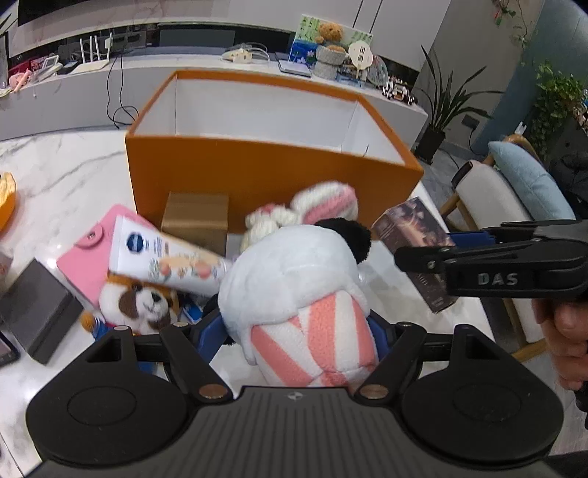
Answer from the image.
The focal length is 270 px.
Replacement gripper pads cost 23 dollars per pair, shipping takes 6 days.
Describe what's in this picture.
A black gripper is up against a white and pink-striped plush on a white marbled table, with other toys, boxes and a large orange-brown bin behind it, and a hand at the right holding a black device.
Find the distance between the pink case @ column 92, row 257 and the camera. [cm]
Seen from the camera, the pink case @ column 92, row 257 lies at a depth of 21.2 cm.
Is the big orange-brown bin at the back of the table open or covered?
It's open at the top, with its white inside showing.
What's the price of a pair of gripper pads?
23 dollars
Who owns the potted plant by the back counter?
Can't tell from the photo.
